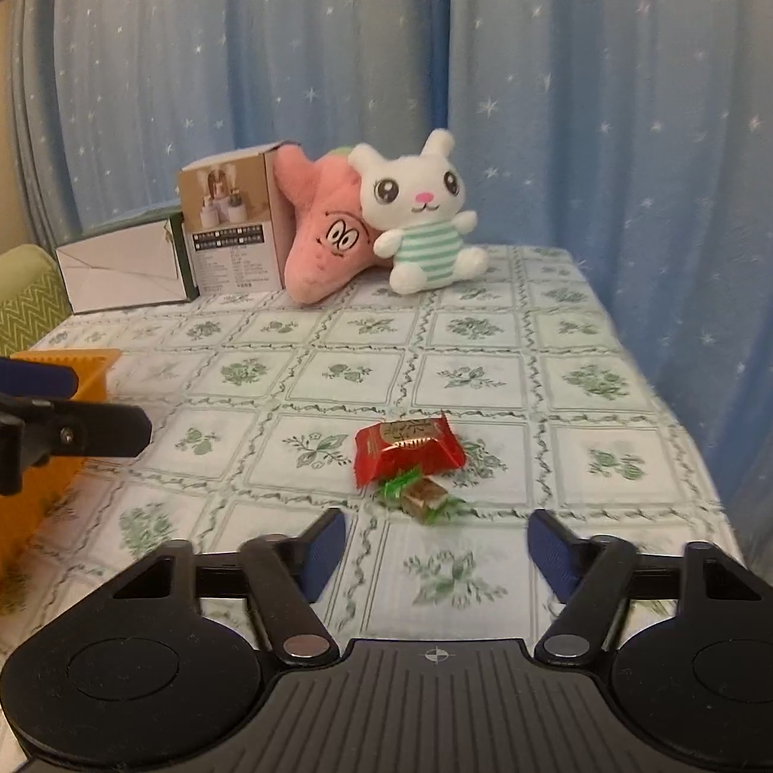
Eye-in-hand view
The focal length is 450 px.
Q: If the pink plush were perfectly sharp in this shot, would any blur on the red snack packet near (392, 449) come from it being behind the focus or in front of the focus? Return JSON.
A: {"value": "in front of the focus"}
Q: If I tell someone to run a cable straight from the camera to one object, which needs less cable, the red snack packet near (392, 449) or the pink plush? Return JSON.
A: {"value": "the red snack packet"}
